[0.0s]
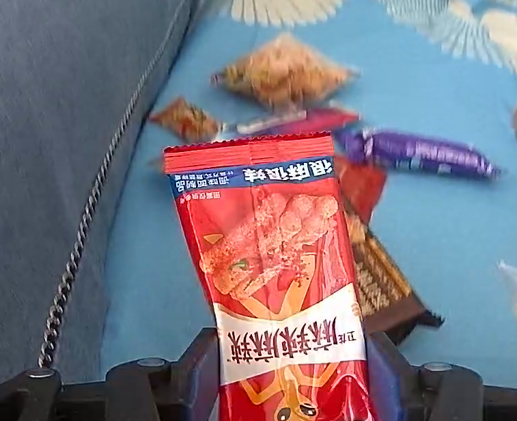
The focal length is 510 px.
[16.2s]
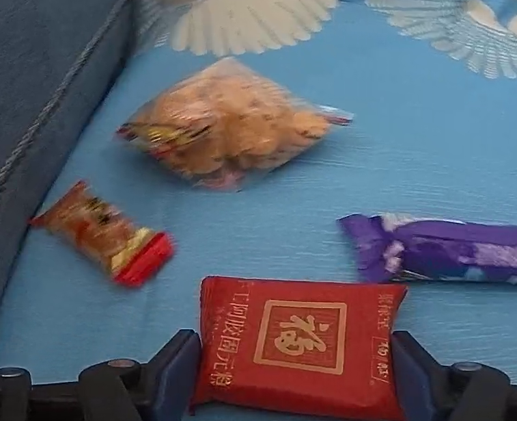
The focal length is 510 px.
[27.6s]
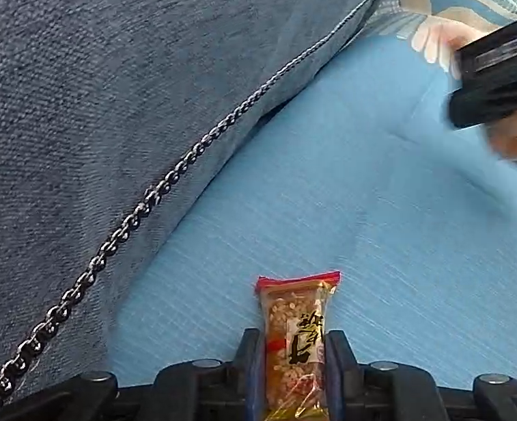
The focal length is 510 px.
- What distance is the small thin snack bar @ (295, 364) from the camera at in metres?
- 0.140 m
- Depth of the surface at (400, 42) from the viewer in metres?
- 0.366 m
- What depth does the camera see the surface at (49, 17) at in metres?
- 0.072 m
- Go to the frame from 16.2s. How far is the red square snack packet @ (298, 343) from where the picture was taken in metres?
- 0.144 m
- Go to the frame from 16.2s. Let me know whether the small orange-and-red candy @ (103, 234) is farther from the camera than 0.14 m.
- Yes
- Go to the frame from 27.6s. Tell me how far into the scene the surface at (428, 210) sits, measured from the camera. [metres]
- 0.251 m
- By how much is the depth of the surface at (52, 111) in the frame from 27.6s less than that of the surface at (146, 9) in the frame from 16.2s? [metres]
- 0.324 m
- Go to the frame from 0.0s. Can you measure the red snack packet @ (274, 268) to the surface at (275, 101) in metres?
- 0.229 m
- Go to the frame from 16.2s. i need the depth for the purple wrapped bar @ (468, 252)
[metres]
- 0.185 m
